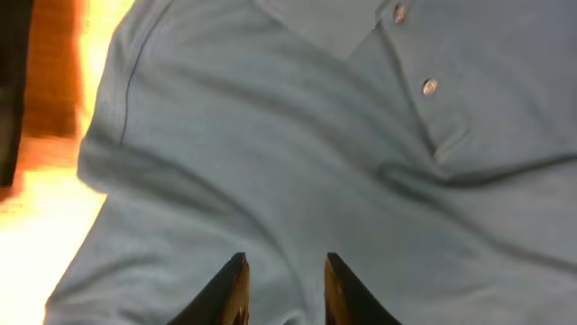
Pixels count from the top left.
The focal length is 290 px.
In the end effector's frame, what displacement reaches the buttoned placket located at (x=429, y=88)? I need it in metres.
right by 0.115 m, up by 0.023 m and forward by 0.169 m

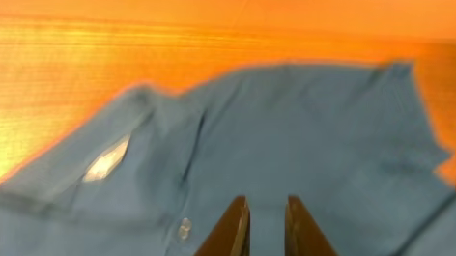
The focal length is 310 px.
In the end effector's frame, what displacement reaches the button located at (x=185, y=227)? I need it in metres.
left by 0.079 m, down by 0.163 m and forward by 0.139 m

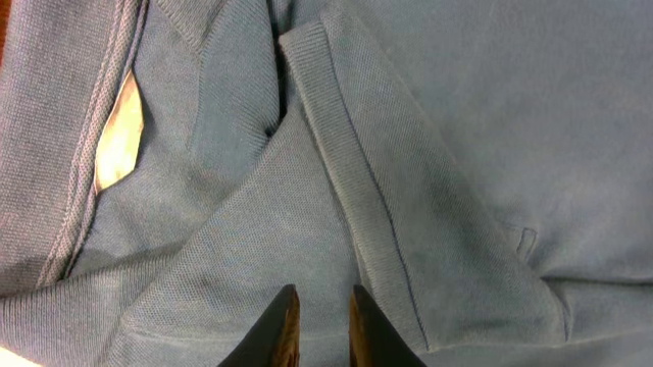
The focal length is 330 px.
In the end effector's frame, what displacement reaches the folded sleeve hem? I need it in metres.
right by 0.010 m, up by 0.011 m and forward by 0.065 m

